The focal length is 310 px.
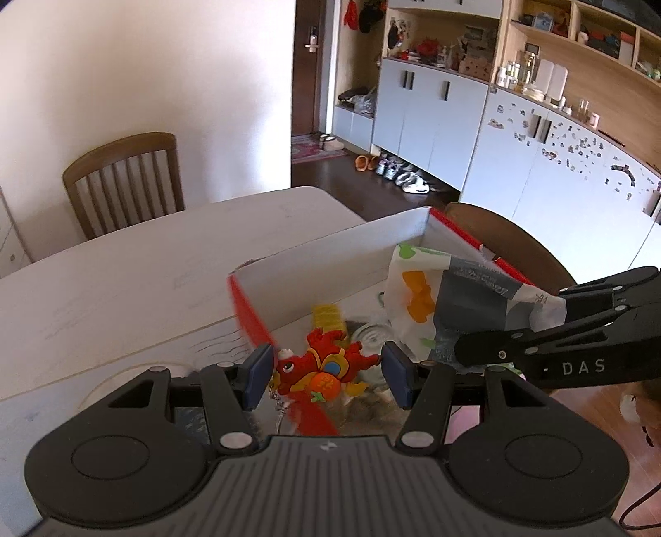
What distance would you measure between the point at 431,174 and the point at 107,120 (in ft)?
6.833

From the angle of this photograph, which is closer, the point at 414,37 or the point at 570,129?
the point at 570,129

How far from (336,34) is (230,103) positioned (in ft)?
6.664

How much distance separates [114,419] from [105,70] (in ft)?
3.924

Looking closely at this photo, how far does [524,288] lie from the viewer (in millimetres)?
152

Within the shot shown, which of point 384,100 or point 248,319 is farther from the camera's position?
point 384,100

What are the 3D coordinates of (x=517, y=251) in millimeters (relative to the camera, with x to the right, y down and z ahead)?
(381, -47, 538)

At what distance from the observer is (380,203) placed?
85.28 inches

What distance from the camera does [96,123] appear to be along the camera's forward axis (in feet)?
2.545

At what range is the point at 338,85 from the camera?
2646 mm

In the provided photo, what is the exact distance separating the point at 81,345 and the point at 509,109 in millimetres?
2077

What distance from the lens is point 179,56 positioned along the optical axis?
806mm

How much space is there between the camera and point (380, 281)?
0.428m

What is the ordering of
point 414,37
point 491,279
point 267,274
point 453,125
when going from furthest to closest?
point 414,37 → point 453,125 → point 267,274 → point 491,279

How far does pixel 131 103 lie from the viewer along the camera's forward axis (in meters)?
0.817

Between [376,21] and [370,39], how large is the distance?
0.229 meters

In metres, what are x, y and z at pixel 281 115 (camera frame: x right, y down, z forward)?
(-0.199, -0.690, 1.202)

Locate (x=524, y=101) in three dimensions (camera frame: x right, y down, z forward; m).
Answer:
(1.126, -0.994, 1.298)

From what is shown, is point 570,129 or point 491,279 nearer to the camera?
point 491,279

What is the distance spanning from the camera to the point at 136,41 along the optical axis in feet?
2.212

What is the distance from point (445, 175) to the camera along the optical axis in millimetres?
2041

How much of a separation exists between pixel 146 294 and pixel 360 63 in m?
3.104

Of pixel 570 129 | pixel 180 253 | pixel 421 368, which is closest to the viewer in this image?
pixel 421 368
